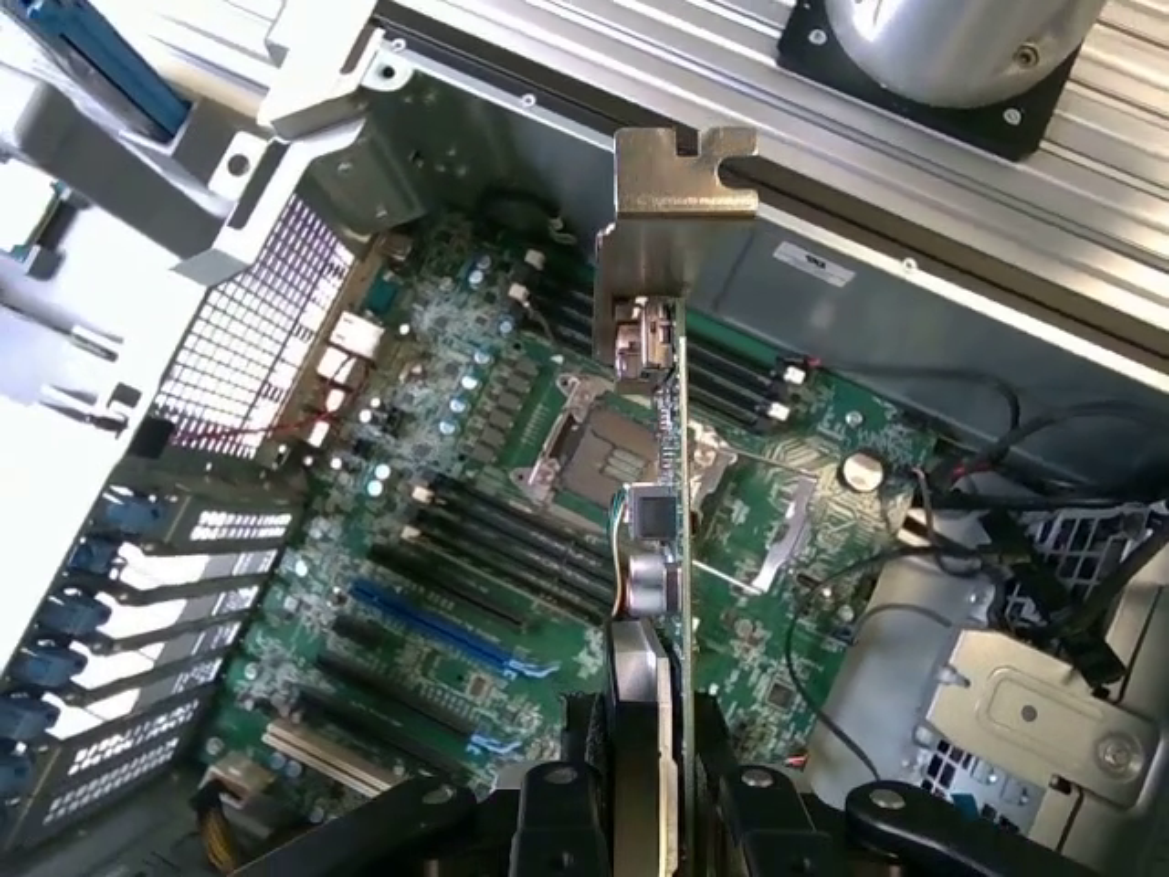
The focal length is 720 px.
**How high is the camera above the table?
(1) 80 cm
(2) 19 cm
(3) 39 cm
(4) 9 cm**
3

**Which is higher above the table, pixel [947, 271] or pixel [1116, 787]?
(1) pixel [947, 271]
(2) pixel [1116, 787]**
1

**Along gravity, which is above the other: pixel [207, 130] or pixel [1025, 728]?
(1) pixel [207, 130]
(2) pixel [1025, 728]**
2

